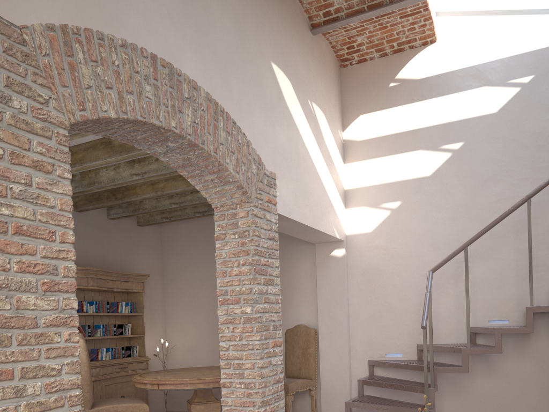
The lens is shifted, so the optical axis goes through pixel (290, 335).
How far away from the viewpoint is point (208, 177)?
3.75m

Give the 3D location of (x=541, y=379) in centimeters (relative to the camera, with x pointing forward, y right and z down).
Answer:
(517, 266, 46)

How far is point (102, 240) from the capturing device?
6.26 metres

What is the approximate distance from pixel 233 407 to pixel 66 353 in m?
1.97

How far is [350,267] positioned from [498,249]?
5.56 ft

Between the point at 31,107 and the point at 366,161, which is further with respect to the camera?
the point at 366,161

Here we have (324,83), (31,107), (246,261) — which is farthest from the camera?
(324,83)

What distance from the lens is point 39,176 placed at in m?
2.21

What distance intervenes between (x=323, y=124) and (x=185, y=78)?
8.44 ft

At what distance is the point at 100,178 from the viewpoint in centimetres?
493

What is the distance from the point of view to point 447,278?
554cm

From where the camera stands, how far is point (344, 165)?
602 cm

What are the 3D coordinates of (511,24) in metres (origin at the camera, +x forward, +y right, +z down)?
(5.17, 2.35, -3.31)

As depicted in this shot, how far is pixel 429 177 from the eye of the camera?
559cm

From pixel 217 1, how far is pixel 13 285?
2.77 meters

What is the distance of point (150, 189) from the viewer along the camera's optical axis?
5.34 meters

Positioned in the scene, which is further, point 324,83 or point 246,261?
point 324,83

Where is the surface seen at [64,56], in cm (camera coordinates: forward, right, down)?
(234, -109, -135)

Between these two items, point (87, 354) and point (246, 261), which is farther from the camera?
point (87, 354)

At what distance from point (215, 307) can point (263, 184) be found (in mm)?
3061

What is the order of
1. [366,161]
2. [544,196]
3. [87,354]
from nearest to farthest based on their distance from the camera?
1. [87,354]
2. [544,196]
3. [366,161]

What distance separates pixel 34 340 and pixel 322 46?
4.88m

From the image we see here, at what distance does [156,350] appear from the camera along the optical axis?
713 cm
